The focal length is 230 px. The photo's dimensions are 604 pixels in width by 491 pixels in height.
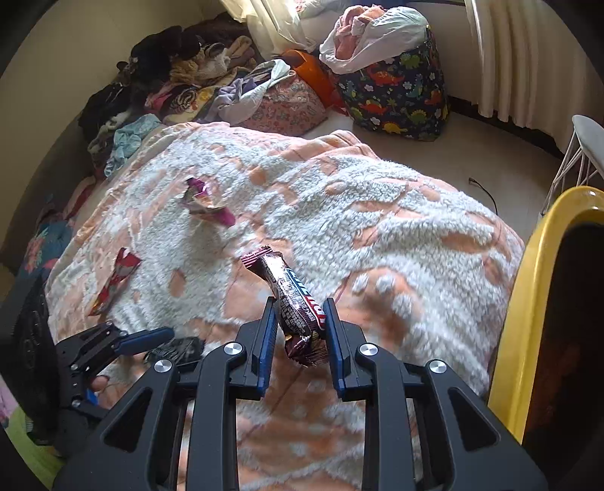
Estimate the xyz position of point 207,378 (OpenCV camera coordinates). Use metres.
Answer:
(-0.029, 0.041, 0.061)

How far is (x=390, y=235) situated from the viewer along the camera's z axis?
0.453ft

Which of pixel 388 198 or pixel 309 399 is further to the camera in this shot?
pixel 388 198

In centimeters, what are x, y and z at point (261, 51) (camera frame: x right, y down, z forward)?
(-27.3, -135.8, 115.8)

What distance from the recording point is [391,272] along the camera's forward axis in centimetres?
12.5

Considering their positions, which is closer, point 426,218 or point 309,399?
point 309,399

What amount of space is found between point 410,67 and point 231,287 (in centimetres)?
92.3

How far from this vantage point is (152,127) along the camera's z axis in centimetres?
99.3

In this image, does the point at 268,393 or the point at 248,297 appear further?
the point at 248,297

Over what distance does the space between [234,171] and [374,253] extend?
17.3 cm

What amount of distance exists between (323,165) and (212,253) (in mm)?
125

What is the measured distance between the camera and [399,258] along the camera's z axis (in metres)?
0.131

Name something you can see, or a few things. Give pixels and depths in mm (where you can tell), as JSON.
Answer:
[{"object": "brown candy wrapper", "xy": [292, 302], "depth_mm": 107}, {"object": "pale curtains", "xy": [264, 22]}]

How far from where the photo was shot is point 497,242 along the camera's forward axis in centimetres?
12.3

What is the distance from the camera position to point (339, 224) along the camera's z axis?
0.522ft

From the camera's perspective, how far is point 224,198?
21.7cm

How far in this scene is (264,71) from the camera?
102.4cm

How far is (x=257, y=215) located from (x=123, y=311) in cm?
18.4
